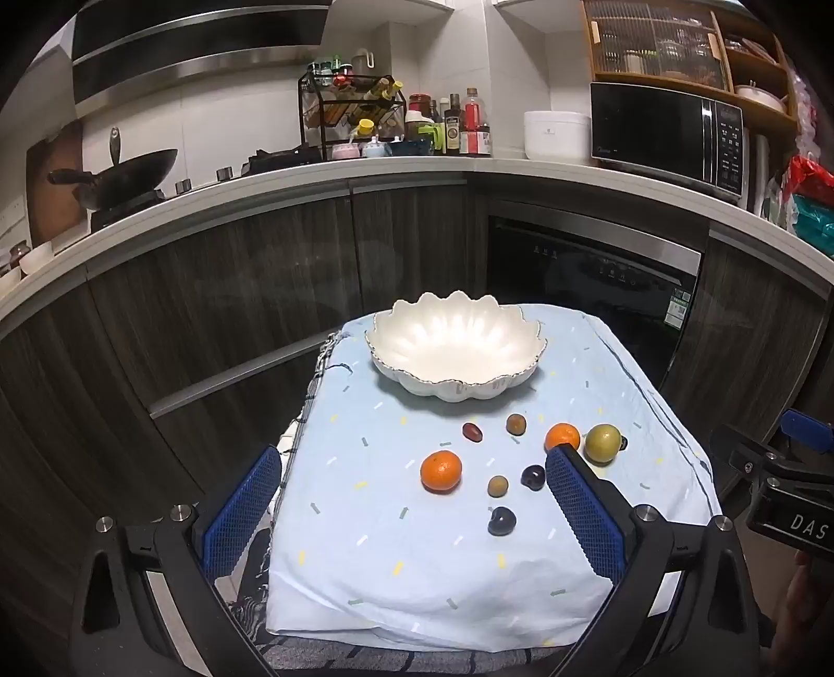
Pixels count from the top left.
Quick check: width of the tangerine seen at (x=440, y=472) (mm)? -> 45 mm
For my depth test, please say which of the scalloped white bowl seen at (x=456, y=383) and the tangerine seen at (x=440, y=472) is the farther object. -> the scalloped white bowl
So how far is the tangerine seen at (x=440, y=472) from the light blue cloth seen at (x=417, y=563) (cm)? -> 9.9 cm
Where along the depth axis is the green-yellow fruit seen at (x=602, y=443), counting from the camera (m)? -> 0.320 m
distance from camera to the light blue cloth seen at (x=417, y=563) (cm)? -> 25.9 cm
